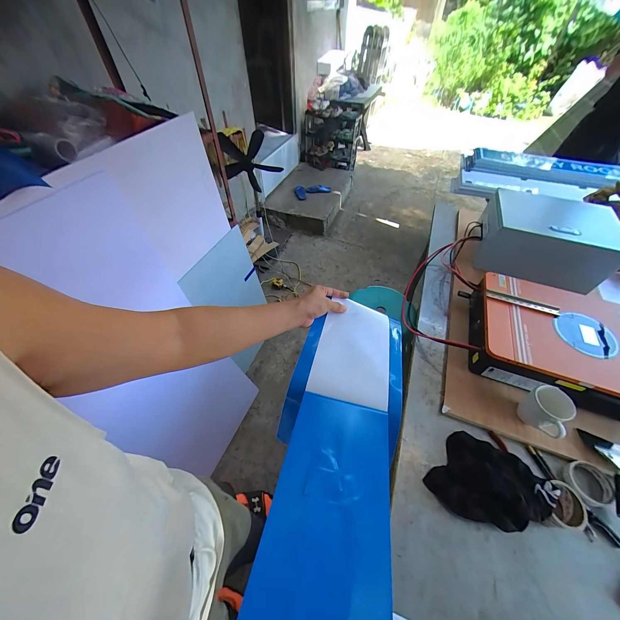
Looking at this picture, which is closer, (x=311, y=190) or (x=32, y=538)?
(x=32, y=538)

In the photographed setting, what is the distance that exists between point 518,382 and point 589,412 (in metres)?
0.205

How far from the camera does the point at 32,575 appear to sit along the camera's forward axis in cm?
16.6

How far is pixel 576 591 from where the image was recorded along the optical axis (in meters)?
0.510

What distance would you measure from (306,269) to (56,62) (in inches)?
64.30

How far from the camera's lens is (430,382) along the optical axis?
775 mm

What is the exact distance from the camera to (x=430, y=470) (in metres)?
0.633

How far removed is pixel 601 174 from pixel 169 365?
2.181 meters

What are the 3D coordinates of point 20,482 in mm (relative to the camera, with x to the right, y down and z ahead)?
(-181, 108, 164)

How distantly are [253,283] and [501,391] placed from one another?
117.3cm

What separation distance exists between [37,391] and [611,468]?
104.7cm

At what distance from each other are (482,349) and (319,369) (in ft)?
1.612

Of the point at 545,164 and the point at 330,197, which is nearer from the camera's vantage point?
the point at 545,164

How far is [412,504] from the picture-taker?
0.592 m

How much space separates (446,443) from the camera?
0.665 meters

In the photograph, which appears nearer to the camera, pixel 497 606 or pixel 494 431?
pixel 497 606

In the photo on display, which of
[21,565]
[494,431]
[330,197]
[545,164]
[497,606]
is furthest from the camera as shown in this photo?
[330,197]

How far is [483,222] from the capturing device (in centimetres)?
110.2

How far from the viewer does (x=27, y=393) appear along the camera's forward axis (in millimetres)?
178

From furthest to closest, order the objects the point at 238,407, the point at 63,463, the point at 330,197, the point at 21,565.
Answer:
the point at 330,197 > the point at 238,407 > the point at 63,463 > the point at 21,565

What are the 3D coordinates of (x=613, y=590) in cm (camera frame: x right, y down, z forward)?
(59.0, 54.7, 51.1)

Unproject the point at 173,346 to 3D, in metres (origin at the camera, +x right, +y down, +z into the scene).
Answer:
(-0.187, 0.050, 0.360)

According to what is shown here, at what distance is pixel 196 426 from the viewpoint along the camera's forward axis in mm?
841
